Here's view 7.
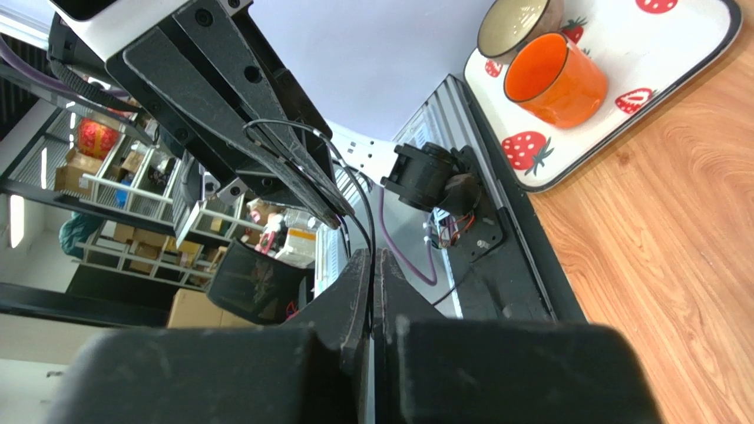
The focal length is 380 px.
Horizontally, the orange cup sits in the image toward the right.
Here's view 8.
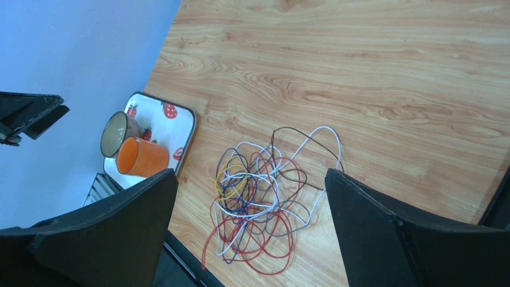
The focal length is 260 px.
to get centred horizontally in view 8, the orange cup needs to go right.
